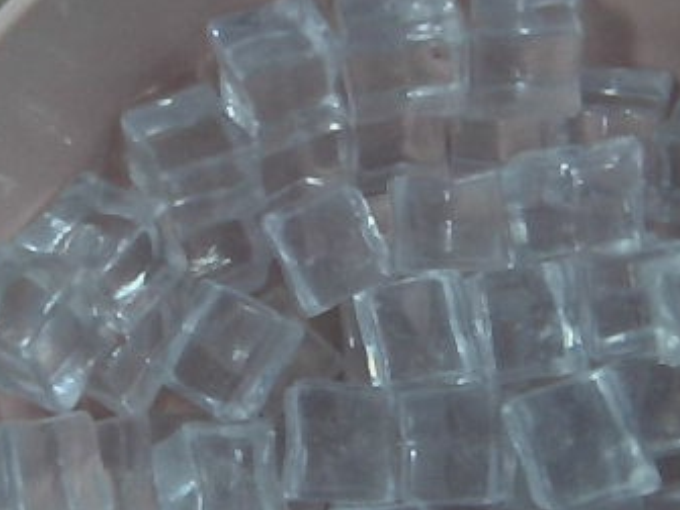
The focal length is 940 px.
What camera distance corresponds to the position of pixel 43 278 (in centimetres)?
17.1

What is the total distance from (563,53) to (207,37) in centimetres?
6.9

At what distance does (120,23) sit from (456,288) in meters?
0.081

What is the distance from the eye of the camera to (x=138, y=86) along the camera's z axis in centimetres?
18.2

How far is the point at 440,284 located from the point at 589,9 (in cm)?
6.3

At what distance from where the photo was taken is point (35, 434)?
0.166 metres

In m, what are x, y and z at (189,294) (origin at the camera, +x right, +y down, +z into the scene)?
(-0.030, 0.008, 0.186)

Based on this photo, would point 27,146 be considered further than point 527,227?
No

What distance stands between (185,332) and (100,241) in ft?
0.081

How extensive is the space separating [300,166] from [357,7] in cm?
3.4

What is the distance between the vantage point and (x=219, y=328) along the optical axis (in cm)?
18.6

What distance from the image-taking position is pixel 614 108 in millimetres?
192

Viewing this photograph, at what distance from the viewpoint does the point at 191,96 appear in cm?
18.5

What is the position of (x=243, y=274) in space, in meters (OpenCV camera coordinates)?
(-0.020, 0.004, 0.191)

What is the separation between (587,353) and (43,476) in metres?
0.103

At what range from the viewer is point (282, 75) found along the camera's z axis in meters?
0.187

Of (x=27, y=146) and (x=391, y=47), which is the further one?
(x=391, y=47)

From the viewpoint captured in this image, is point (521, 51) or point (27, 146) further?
point (521, 51)

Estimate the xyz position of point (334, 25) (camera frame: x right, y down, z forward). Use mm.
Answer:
(-1, -46, 188)

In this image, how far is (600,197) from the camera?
0.609 ft

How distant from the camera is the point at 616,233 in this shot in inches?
7.27
